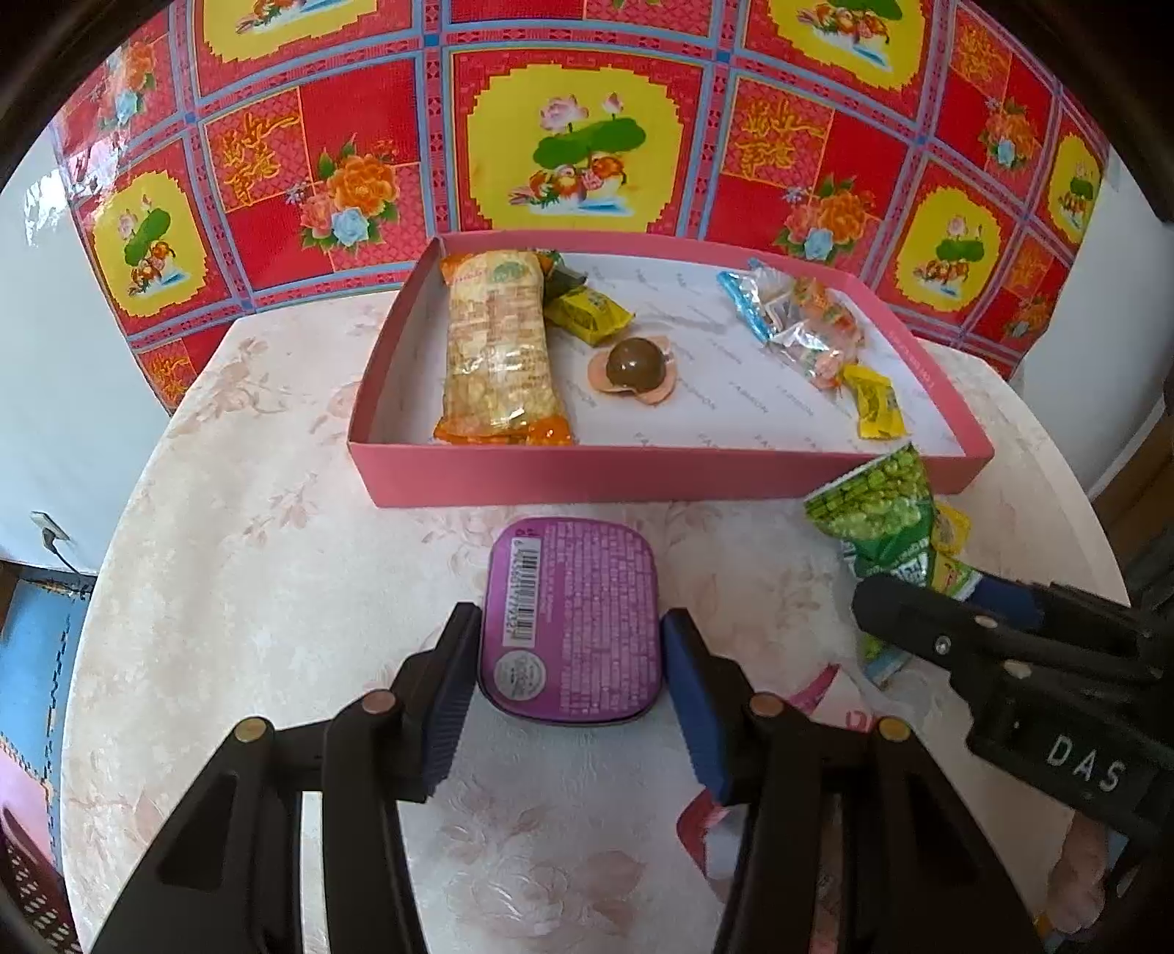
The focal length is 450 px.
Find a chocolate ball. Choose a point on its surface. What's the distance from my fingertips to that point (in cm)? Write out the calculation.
Where the fingertips would meet: at (567, 617), depth: about 13.1 cm
Chocolate ball: at (637, 365), depth: about 17.9 cm
Ahead = object depth - fingertip depth = 17.9 - 13.1 = 4.8 cm
Right of the fingertips: about 2.9 cm
Down from the fingertips: about -9.1 cm
Straight-line distance = sqrt(ahead^2 + right^2 + down^2) = sqrt(4.8^2 + 2.9^2 + (-9.1)^2) = 10.7 cm
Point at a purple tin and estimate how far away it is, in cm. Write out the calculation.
Position in the image: (569, 630)
Opposite edges: (484, 615), (657, 626)
Span in pixels = sqrt((657 - 484)^2 + (626 - 615)^2) = 173 px
True span: about 4.5 cm
Distance = focal length * true span / span in pixels = 450 * 4.5 / 173 = 11.7 cm
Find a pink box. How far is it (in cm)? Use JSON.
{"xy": [405, 472], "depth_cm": 13.1}
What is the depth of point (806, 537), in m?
0.150
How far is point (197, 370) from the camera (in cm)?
25.4
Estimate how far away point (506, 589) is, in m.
0.114
